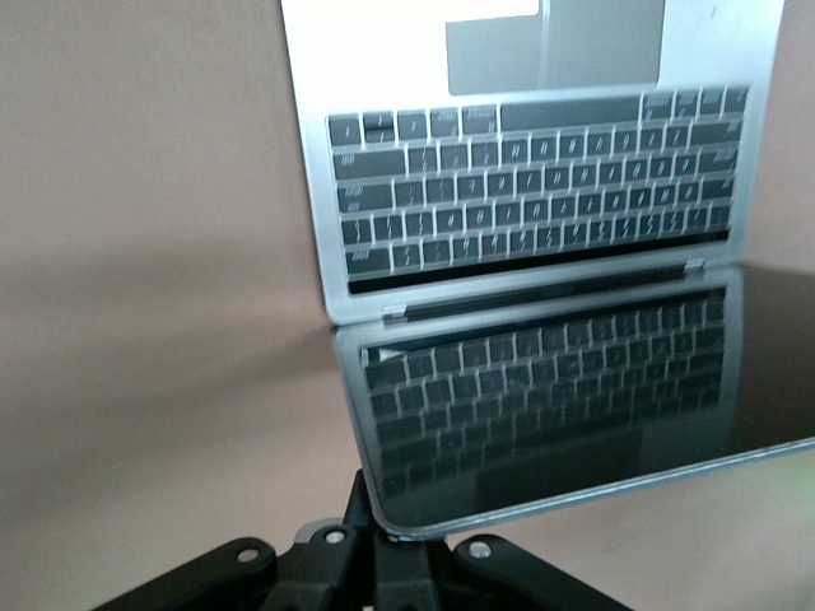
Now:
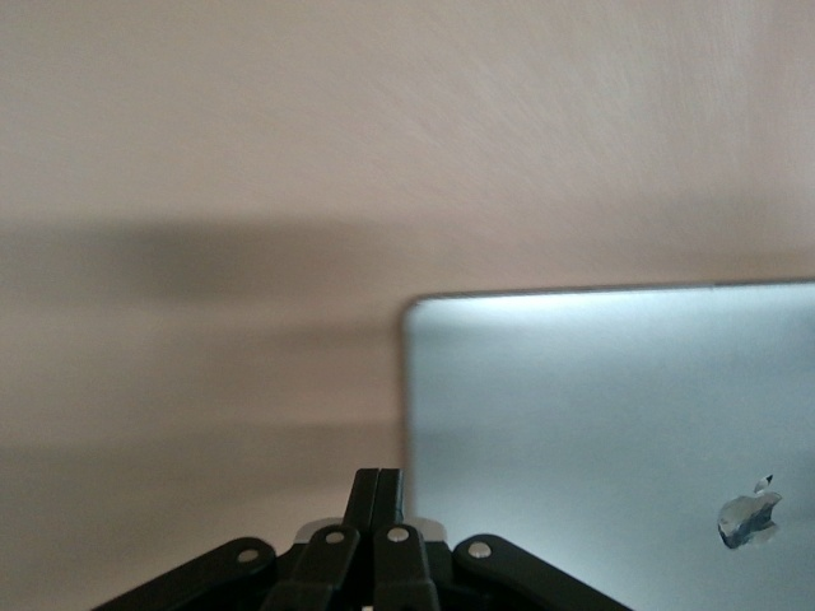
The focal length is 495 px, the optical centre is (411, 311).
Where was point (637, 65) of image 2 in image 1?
out of view
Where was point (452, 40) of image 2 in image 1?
out of view
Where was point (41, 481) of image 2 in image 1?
out of view
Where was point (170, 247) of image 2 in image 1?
out of view
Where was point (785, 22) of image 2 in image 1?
out of view
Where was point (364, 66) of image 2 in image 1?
out of view
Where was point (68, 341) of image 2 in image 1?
out of view
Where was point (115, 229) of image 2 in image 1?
out of view
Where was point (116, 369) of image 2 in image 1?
out of view
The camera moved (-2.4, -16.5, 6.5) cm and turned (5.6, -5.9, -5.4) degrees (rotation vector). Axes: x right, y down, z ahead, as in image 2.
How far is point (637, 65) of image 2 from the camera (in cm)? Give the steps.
In image 1: out of view, so can't triangulate
Estimated depth ~ 18.1 cm
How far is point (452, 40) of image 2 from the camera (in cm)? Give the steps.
In image 1: out of view, so can't triangulate
Estimated depth ~ 17.2 cm
